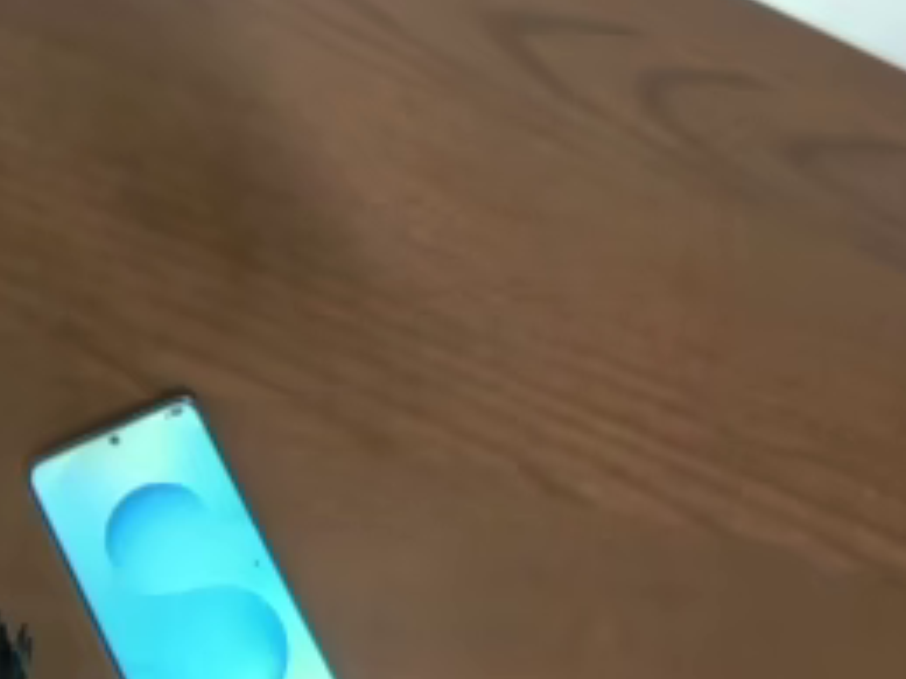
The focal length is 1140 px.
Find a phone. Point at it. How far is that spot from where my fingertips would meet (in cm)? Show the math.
Where the fingertips would meet: at (515, 676), depth ≈ 9.5 cm
Phone: at (187, 600), depth ≈ 42.2 cm
Forward = object depth - fingertip depth = 42.2 - 9.5 = 32.7 cm
Right of the fingertips ≈ -12.5 cm
Down from the fingertips ≈ 8.8 cm
Total distance = √(forward² + right² + down²) = √(32.7² + (-12.5)² + 8.8²) = 36.1 cm
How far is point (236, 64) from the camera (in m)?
0.530
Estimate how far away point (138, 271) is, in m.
0.470
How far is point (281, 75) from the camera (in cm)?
53.9
